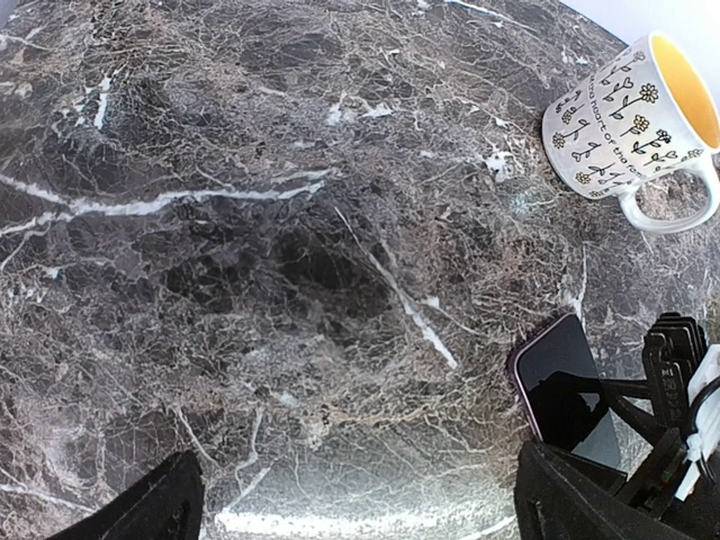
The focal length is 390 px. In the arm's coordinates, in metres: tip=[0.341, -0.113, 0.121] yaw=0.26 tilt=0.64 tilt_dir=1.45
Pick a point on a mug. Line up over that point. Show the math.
Mug: pixel (638, 123)
Spot straight below the gripper: (303, 407)
Error right in the picture ≈ 0.181 m
Error up in the picture ≈ 0.152 m
Picture right, in the arm's axes = (cos(yaw), sin(yaw)) = (cos(0.26), sin(0.26)) = (0.966, 0.257)
Picture up, in the arm's axes = (-sin(yaw), cos(yaw)) = (-0.257, 0.966)
Move = error right × picture right + error up × picture up = 0.181 × (0.966, 0.257) + 0.152 × (-0.257, 0.966) = (0.136, 0.193) m
Goal = tip + move = (0.341, -0.113) + (0.136, 0.193) = (0.477, 0.080) m
Distance to move = √(0.136² + 0.193²) = 0.236 m
Lined up before moving (within 0.02 m)? 0.236 ≥ 0.02, so no
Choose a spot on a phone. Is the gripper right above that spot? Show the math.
Phone: pixel (554, 371)
Spot straight below the gripper: (303, 407)
Error right in the picture ≈ 0.168 m
Error up in the picture ≈ 0.007 m
Picture right, in the arm's axes = (cos(yaw), sin(yaw)) = (cos(0.26), sin(0.26)) = (0.966, 0.257)
Picture up, in the arm's axes = (-sin(yaw), cos(yaw)) = (-0.257, 0.966)
Move = error right × picture right + error up × picture up = 0.168 × (0.966, 0.257) + 0.007 × (-0.257, 0.966) = (0.160, 0.050) m
Goal = tip + move = (0.341, -0.113) + (0.160, 0.050) = (0.501, -0.063) m
Distance to move = √(0.160² + 0.050²) = 0.168 m
Lined up (within 0.02 m)? 0.168 ≥ 0.02, so no
